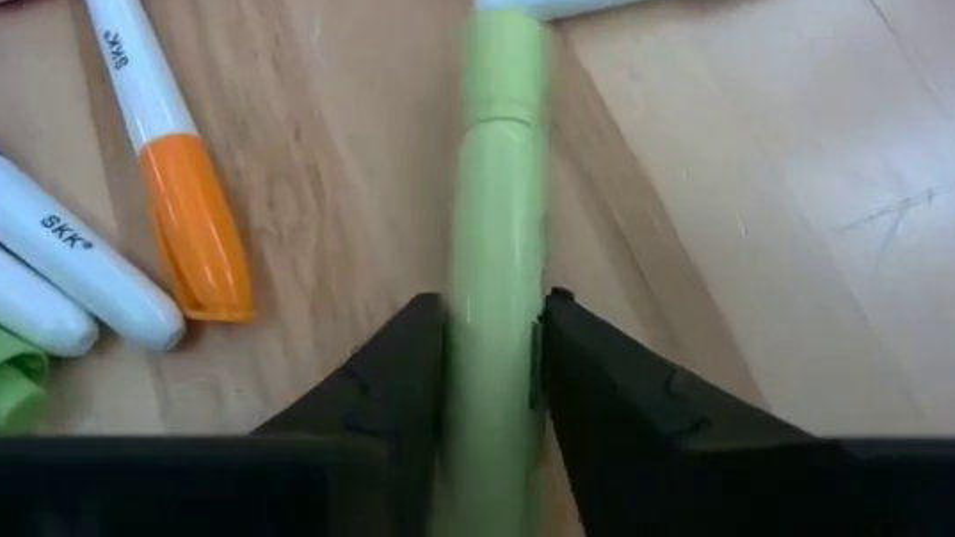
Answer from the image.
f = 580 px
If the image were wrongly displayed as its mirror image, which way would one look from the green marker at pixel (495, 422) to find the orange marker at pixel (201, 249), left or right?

Right

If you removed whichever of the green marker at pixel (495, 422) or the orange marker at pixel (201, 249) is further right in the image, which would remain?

The orange marker

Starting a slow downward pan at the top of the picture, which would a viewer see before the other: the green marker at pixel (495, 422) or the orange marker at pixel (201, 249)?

The orange marker

